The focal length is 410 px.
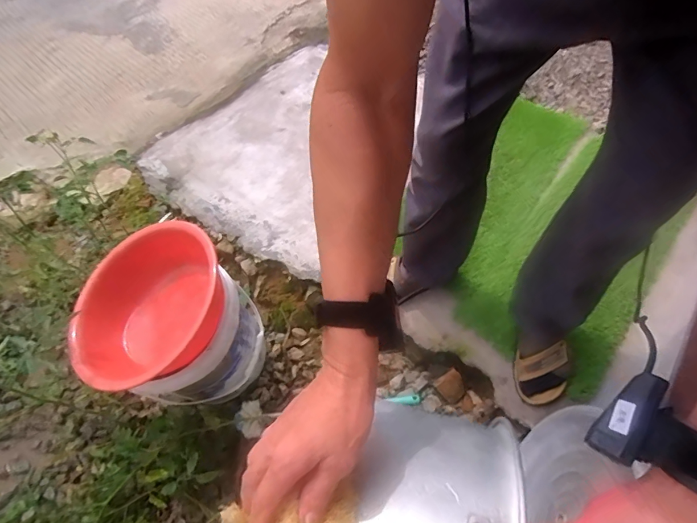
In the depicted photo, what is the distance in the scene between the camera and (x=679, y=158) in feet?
1.680

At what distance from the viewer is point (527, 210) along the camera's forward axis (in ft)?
3.673

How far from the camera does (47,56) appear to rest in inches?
75.46

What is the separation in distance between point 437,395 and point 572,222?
0.530 m

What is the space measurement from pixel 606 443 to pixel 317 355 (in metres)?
0.850

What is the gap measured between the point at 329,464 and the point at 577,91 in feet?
5.994

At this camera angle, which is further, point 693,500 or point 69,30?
point 69,30

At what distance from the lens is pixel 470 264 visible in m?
1.037

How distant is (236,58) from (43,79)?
2.717 feet

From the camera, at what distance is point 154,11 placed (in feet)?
6.758

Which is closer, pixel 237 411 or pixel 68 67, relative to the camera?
pixel 237 411

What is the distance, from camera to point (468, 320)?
95.5cm

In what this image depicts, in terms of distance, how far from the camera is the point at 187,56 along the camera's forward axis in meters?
1.835

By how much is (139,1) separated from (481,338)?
2378 mm

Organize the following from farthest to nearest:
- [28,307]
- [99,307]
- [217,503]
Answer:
[28,307] → [217,503] → [99,307]

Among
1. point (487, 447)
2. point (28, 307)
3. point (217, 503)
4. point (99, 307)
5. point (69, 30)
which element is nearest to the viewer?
point (487, 447)

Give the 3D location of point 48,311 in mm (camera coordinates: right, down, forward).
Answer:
(-866, 144, 1206)

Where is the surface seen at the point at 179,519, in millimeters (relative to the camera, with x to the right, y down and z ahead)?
(-364, 556, 897)

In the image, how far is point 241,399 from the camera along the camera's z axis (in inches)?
40.25

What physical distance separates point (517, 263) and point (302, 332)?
590 millimetres

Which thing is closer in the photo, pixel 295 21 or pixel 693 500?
pixel 693 500

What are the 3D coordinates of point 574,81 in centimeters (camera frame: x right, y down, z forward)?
(91.7, -72.8, 164.7)

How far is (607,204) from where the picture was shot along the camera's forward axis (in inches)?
23.39
